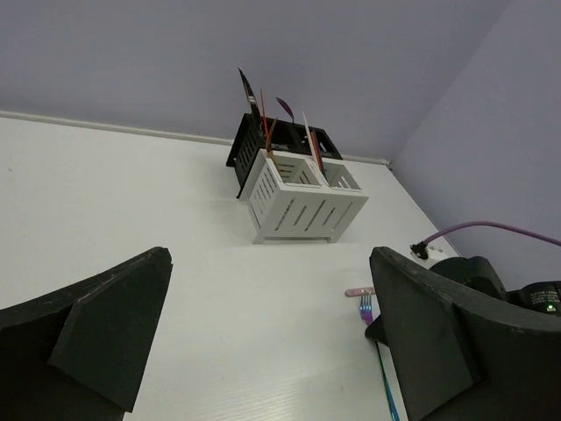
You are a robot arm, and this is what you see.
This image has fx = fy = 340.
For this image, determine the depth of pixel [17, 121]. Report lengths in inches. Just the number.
23.3
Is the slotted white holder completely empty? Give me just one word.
No
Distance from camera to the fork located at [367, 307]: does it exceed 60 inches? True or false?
false
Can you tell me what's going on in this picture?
A gripper with dark jaws is over a white table where a white and a black slotted holder stand with utensils in them, and a fork and a few other items lie off to the right.
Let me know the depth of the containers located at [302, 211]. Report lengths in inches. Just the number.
23.3
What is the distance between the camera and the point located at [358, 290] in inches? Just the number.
24.6
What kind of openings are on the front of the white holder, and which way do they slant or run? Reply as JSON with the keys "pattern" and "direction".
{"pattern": "narrow slots", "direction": "diagonal"}
